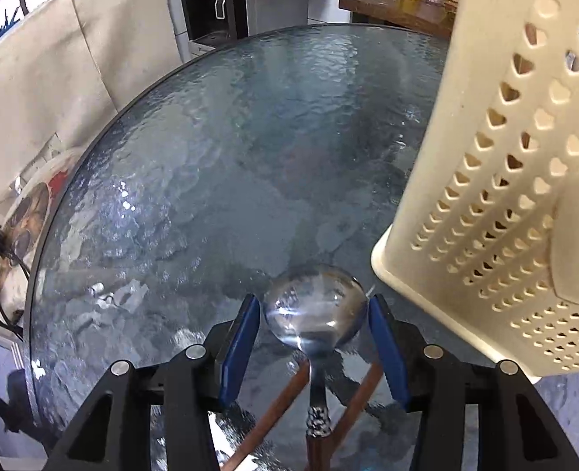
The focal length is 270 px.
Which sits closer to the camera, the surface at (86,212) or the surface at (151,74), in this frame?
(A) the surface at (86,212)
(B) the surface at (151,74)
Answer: (A)
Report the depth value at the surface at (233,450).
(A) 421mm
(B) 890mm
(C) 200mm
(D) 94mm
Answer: (D)
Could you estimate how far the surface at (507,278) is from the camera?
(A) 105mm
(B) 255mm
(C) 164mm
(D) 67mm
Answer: (D)
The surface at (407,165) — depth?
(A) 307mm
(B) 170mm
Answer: (B)
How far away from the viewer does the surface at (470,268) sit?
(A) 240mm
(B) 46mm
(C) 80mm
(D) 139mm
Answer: (C)
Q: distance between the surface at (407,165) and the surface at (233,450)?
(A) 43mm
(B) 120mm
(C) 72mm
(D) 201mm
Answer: (D)
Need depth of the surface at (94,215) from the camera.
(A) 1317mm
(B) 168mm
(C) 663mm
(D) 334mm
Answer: (B)
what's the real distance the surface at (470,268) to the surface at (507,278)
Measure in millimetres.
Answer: 15mm
